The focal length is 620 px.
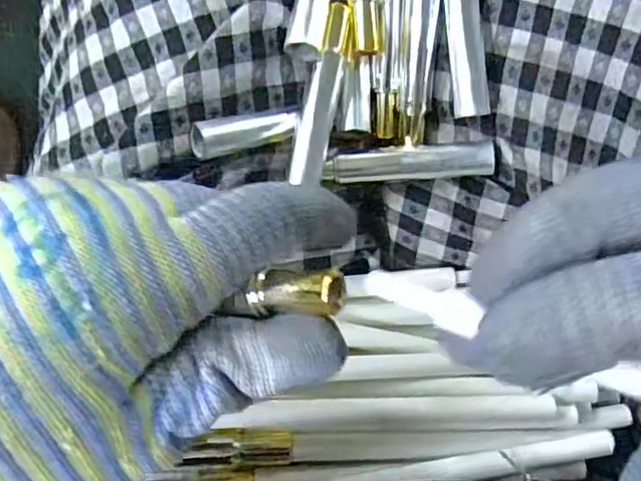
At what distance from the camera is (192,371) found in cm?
15.6

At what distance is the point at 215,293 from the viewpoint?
5.84 inches

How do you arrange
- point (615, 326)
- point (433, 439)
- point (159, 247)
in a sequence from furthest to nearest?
point (433, 439) → point (159, 247) → point (615, 326)

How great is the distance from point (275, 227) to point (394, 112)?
0.130 meters

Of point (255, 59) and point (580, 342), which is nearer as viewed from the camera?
point (580, 342)

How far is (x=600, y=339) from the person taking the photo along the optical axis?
4.28 inches

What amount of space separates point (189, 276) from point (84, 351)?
2.7 cm

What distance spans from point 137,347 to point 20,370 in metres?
0.023

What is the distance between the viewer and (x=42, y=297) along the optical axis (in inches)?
5.35

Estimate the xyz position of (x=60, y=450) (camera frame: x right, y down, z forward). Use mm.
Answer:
(-56, 45, 138)

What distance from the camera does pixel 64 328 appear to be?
0.134 metres

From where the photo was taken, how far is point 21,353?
0.133 metres

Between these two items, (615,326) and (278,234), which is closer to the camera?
(615,326)

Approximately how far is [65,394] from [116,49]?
0.538 feet

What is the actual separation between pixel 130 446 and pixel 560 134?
0.670 ft

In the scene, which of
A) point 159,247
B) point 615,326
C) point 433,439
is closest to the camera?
point 615,326

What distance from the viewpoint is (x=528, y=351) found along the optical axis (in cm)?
11.5

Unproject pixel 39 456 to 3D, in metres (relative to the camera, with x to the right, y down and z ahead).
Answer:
(-0.059, 0.046, 0.137)

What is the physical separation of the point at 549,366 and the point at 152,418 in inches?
3.66

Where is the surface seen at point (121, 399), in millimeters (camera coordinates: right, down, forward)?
(-45, 36, 144)

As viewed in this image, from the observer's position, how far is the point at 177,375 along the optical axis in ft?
0.509

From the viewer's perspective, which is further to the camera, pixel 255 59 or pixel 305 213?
pixel 255 59

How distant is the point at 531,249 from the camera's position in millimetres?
125
